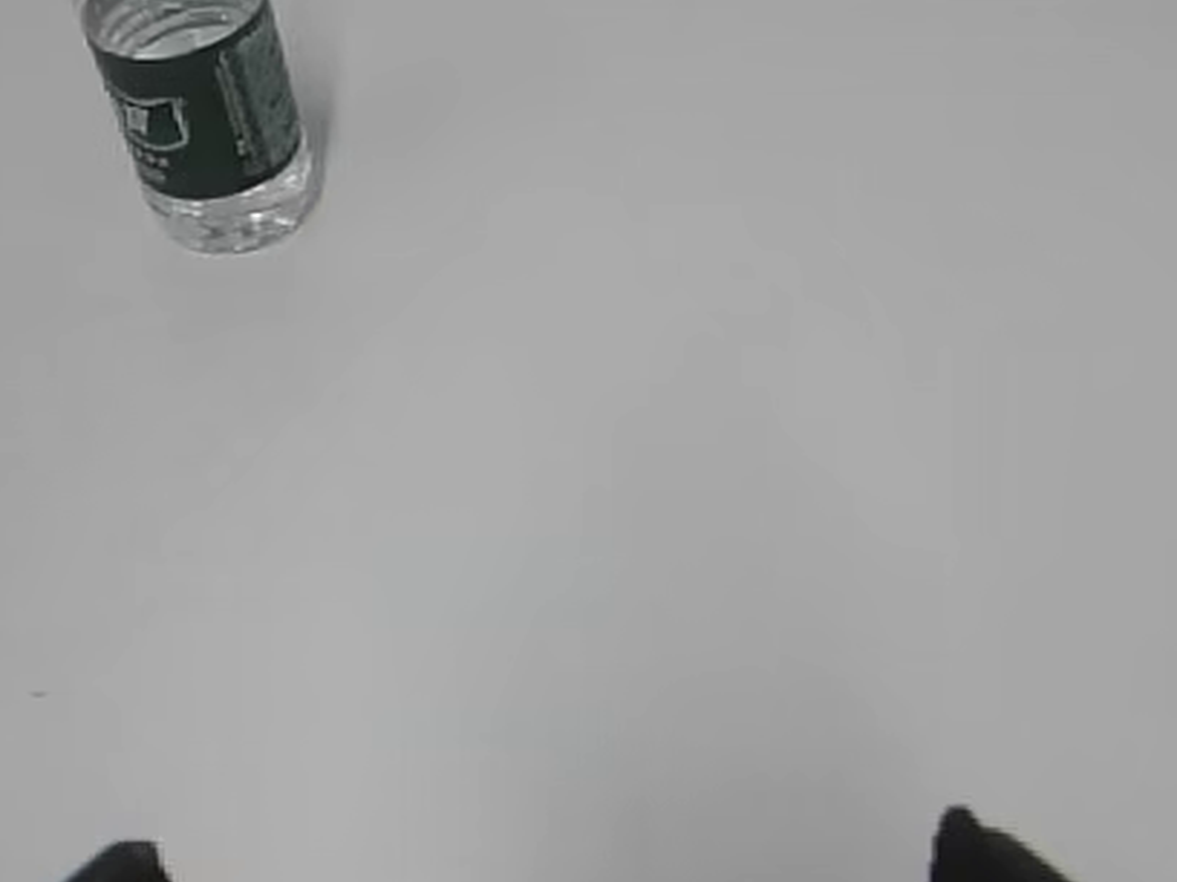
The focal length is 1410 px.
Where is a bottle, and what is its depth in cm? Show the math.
Pixel: (188, 53)
Edges: (121, 128), (288, 83)
Size in pixels = √((288 − 121)² + (128 − 83)²) = 173 px
Real size ≈ 5.6 cm
Distance = focal length × real size ÷ size in pixels = 1410 × 5.6 ÷ 173 = 45.6 cm
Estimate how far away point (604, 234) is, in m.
0.501
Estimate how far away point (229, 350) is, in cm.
47.2
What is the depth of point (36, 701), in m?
0.393
